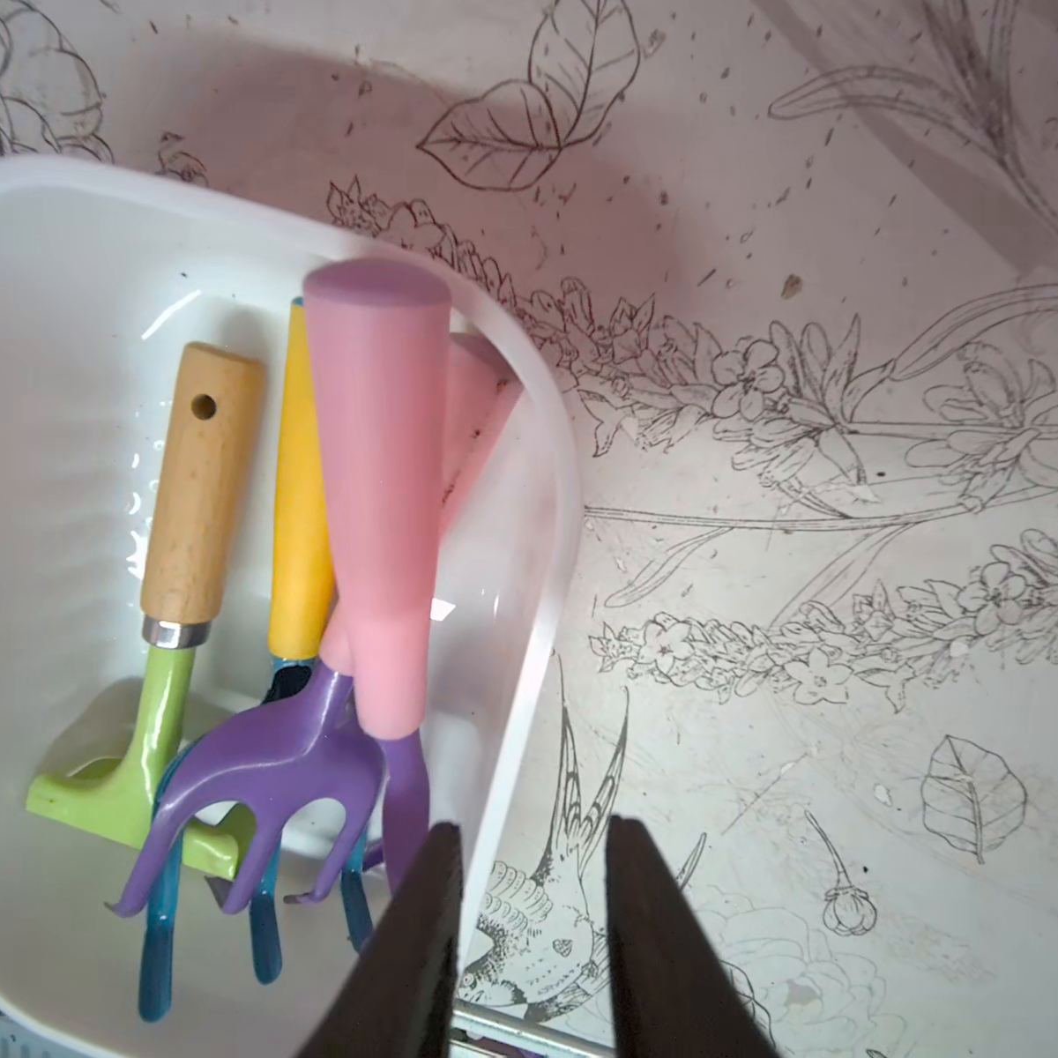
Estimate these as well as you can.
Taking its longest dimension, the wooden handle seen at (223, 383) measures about 7.9 cm.
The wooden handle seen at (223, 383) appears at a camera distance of 17.3 cm.
